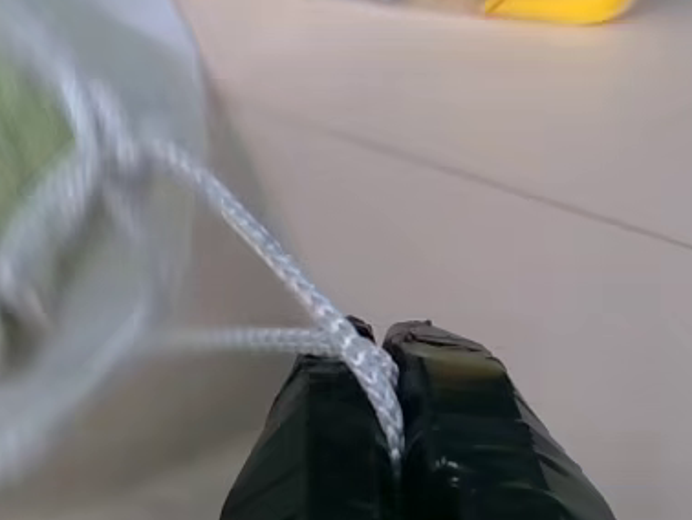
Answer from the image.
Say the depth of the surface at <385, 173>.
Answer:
19.9 centimeters
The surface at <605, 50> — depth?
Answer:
27.0 centimeters
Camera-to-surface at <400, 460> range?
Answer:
6.7 centimeters
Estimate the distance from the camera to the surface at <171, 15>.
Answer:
25.5 centimeters
